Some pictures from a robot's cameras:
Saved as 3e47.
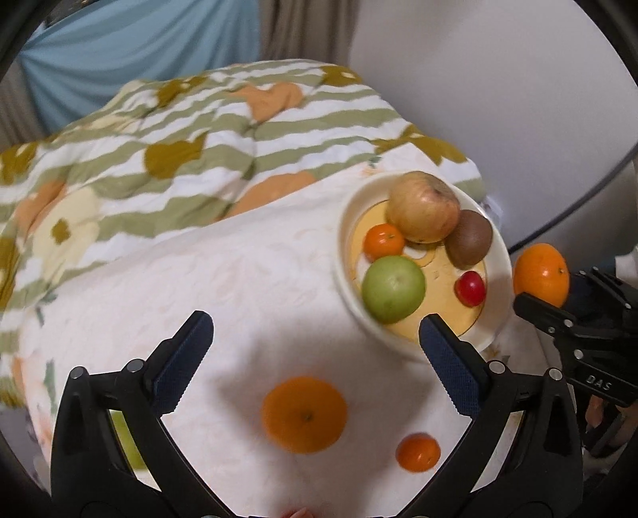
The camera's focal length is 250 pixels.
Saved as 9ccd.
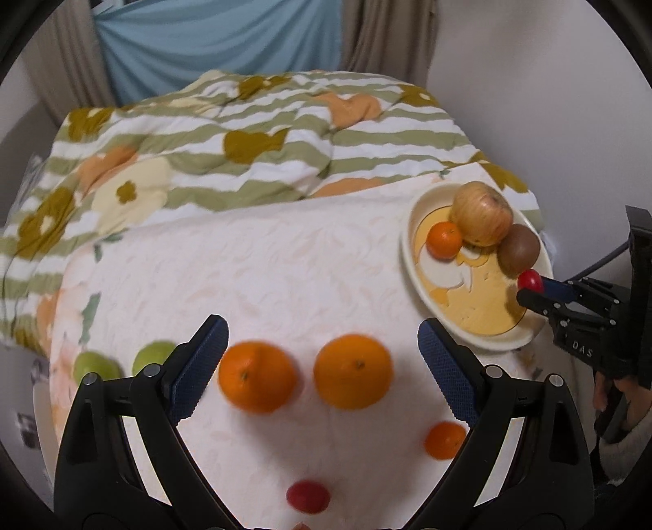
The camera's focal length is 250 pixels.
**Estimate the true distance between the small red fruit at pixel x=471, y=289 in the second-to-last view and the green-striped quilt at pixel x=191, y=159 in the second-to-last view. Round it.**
Around 55 centimeters

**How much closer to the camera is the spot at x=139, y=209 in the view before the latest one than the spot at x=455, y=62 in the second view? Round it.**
32 centimeters

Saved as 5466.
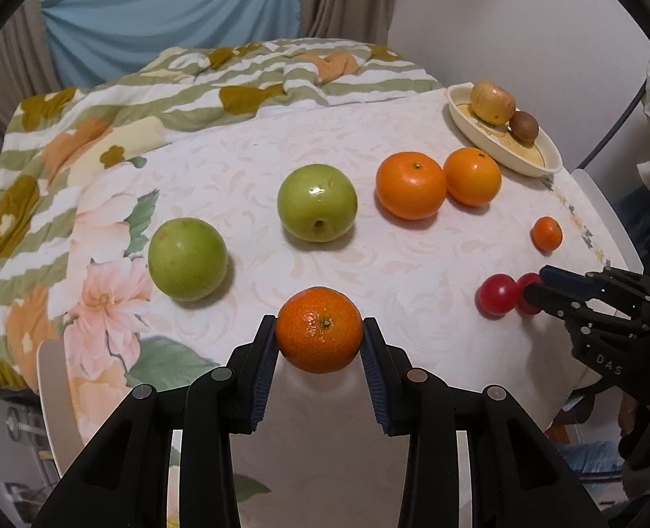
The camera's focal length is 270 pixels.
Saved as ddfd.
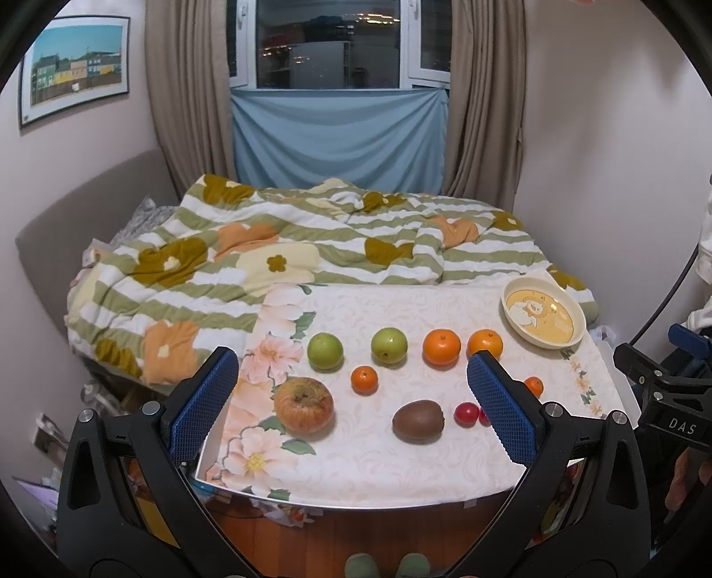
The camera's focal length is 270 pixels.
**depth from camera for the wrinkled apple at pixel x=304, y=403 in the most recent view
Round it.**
Around 28 centimeters

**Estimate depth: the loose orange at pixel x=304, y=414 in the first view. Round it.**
Around 12 centimeters

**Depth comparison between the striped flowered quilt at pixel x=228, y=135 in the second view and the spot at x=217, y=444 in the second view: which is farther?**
The striped flowered quilt at pixel x=228, y=135 in the second view

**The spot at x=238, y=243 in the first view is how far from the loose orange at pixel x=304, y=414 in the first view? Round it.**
Around 16 centimeters

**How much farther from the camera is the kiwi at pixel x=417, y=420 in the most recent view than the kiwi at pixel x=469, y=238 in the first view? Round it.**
7 centimeters

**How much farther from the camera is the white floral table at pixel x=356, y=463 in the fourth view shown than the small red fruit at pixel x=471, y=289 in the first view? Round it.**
8 centimeters

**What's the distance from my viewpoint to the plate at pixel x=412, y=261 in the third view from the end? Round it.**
Around 21 centimeters

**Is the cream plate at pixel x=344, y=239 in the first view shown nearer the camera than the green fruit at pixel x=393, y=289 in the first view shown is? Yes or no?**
No

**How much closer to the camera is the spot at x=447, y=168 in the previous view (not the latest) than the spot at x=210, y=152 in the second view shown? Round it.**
35 centimeters

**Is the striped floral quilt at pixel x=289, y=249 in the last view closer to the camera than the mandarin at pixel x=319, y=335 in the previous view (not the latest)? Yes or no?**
No

